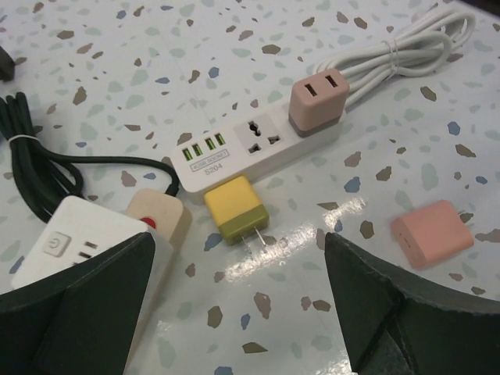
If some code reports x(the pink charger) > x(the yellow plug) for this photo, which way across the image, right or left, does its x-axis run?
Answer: right
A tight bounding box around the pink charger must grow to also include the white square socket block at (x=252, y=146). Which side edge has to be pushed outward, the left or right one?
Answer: left
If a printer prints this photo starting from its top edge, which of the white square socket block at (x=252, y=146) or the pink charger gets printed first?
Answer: the white square socket block
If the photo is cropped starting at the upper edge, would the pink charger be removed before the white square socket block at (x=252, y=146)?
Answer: no
